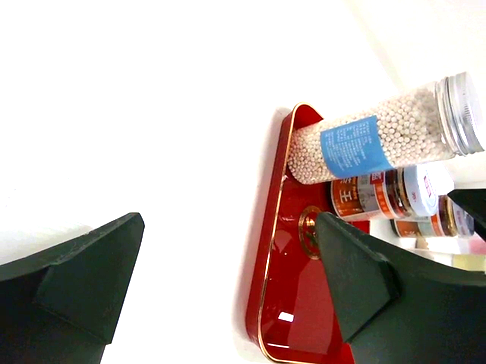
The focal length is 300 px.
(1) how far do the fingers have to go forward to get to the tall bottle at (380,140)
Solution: 9.1 centimetres
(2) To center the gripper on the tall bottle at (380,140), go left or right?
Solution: right
